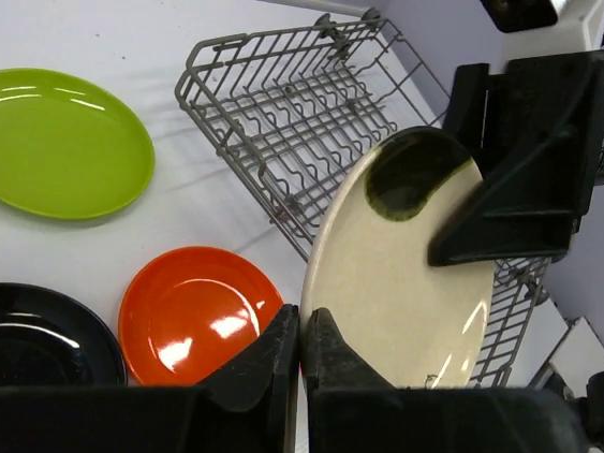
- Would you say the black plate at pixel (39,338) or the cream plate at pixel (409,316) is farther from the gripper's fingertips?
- the black plate
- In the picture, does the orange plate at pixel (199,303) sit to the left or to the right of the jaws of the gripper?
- left
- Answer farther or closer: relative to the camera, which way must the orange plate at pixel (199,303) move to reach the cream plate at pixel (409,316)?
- closer
